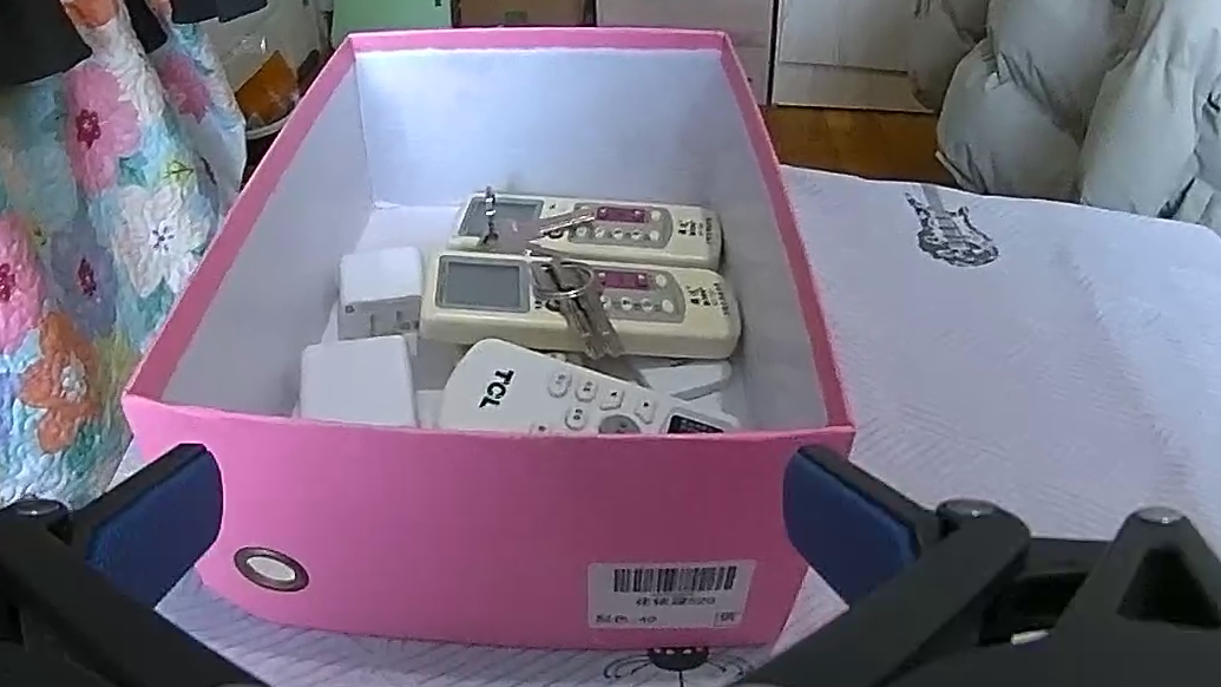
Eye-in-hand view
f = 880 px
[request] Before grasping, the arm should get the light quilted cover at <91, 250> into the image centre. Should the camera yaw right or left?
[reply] left
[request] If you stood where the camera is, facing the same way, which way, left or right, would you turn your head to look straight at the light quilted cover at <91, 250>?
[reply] left
